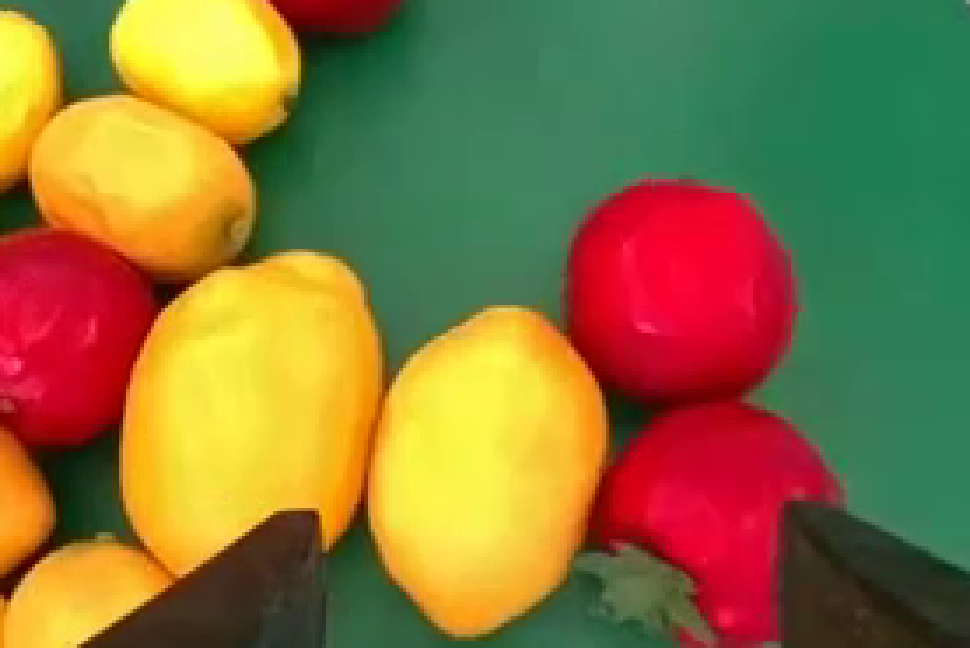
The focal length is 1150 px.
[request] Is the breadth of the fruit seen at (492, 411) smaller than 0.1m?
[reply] yes
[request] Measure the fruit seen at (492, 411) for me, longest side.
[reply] Around 0.095m long.
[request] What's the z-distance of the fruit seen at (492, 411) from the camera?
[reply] Somewhere near 0.315m.
